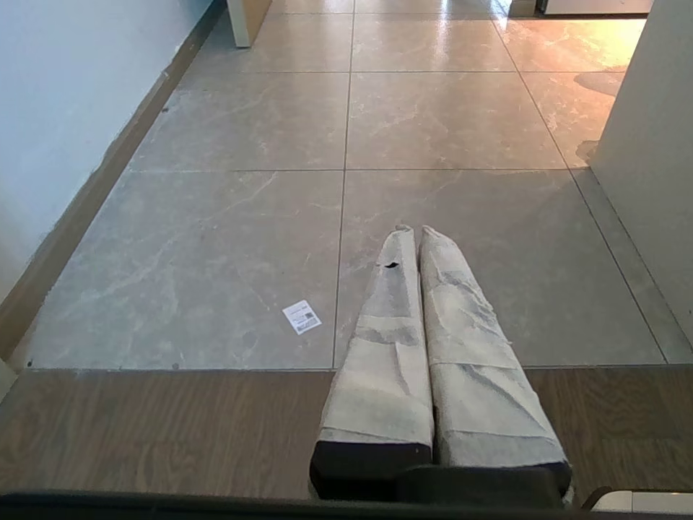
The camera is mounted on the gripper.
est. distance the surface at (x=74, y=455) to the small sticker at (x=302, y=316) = 0.438 m
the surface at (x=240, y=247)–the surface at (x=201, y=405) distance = 0.392 m
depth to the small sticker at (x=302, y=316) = 0.942 m
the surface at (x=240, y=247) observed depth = 1.090 m
